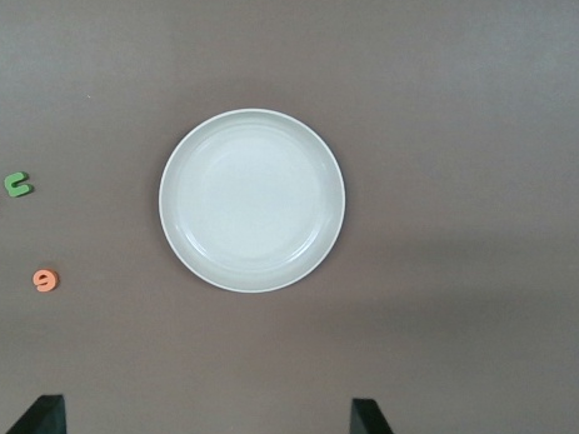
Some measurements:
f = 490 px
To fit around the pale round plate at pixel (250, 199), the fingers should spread eight inches.
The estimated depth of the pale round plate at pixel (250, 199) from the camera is twenty-one inches.
